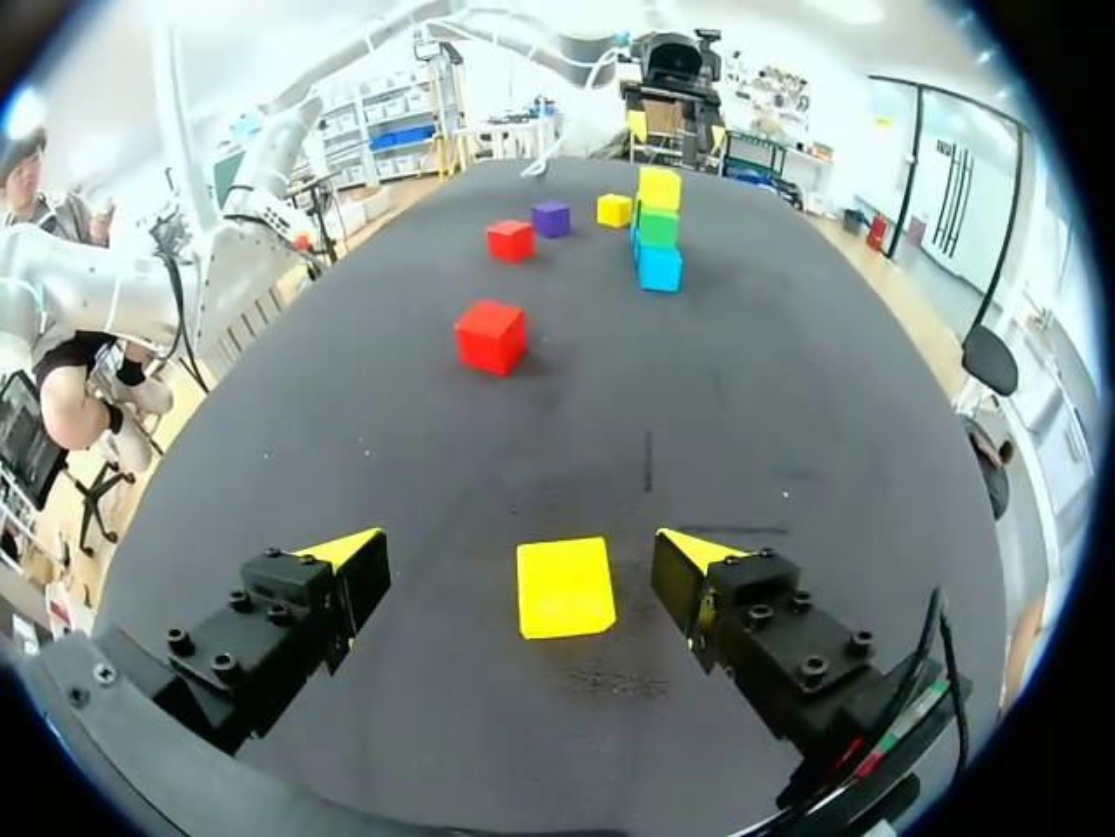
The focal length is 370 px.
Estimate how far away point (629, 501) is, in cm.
15.8
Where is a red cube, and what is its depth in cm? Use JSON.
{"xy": [493, 326], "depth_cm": 20.1}
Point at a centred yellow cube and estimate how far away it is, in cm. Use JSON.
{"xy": [567, 600], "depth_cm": 10.2}
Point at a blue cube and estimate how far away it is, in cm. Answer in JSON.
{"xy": [659, 262], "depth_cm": 26.2}
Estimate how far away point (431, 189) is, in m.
3.338
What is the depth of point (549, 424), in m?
0.190
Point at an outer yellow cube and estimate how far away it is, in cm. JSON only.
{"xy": [614, 208], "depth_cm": 36.3}
